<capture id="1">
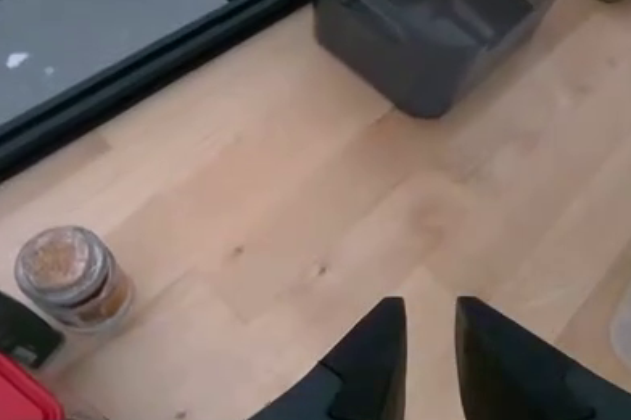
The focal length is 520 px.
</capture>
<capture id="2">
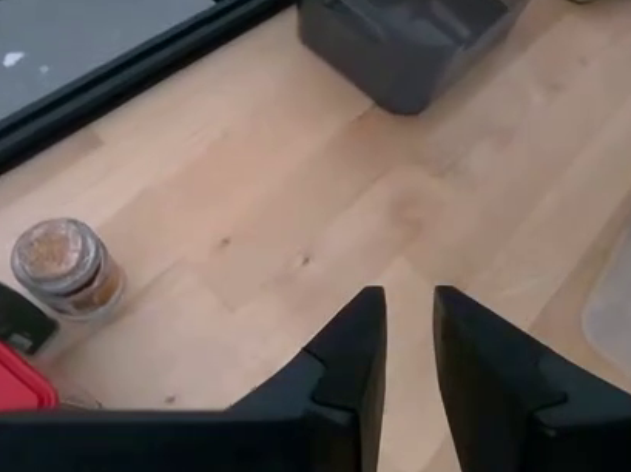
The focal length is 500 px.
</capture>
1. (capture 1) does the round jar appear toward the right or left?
left
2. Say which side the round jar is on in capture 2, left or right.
left
